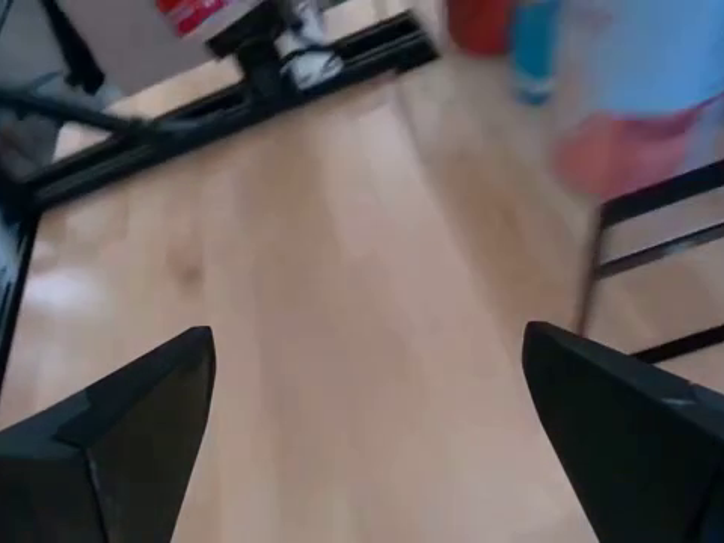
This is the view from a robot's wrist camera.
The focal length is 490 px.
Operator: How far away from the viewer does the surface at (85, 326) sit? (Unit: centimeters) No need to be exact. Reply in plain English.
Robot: The camera sees the surface at (85, 326) at a depth of 48 centimeters.
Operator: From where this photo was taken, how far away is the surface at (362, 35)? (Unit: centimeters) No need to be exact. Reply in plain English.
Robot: Looking through the camera, the surface at (362, 35) is about 60 centimeters away.
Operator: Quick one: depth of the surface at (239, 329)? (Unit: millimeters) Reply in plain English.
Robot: The estimated depth of the surface at (239, 329) from the camera is 432 millimeters.
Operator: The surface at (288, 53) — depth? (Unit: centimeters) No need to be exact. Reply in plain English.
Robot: The camera is separated from the surface at (288, 53) by 56 centimeters.
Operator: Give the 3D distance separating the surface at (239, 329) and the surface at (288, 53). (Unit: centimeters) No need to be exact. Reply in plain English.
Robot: distance from the surface at (239, 329) to the surface at (288, 53) is roughly 33 centimeters
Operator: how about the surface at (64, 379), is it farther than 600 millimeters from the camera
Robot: Nope
